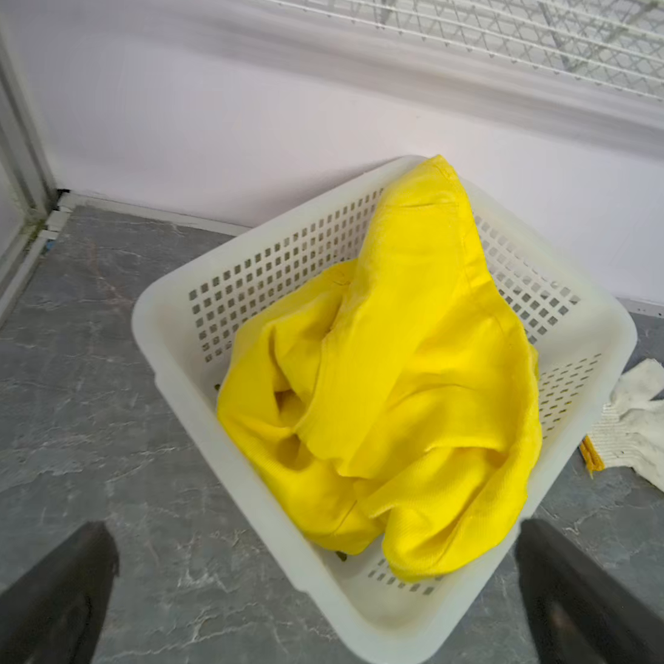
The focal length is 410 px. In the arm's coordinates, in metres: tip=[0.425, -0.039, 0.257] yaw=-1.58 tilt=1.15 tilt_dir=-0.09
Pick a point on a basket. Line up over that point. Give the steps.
Basket: at (391, 618)
Where the gripper would land: (242, 620)
Gap right in the image: about 0.075 m
Gap up in the image: about -0.003 m
Image right, in the arm's axes = (cos(yaw), sin(yaw)) = (cos(-1.58), sin(-1.58)) = (-0.009, -1.000)
Image up, in the arm's axes = (-sin(yaw), cos(yaw)) = (1.000, -0.009)
Move = gap right * image right + gap up * image up = 0.075 * (-0.009, -1.000) + (-0.003) * (1.000, -0.009) = (-0.004, -0.075) m
New position = tip + move = (0.425, -0.039) + (-0.004, -0.075) = (0.421, -0.114) m
Length of the move = sqrt((-0.004)^2 + (-0.075)^2) = 0.075 m
Already lined up (within 0.02 m)? 0.075 >= 0.02, so no
